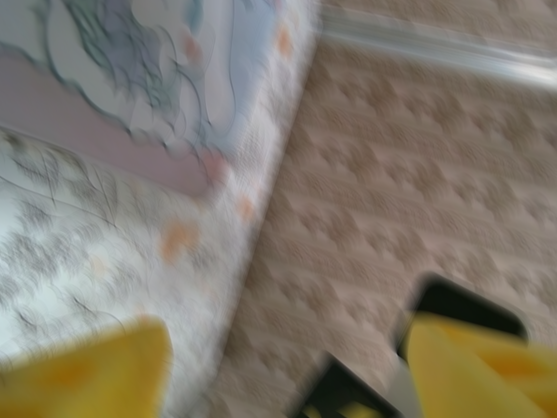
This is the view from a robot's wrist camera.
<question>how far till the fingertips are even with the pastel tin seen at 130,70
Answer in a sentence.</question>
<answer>The pastel tin seen at 130,70 lies ahead of the gripper tips, along the gripper axis, by 0.9 centimetres.</answer>
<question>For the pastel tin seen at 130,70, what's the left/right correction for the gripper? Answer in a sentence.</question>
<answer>Measured sideways from the fingers, the position of the pastel tin seen at 130,70 is 3.5 centimetres left.</answer>
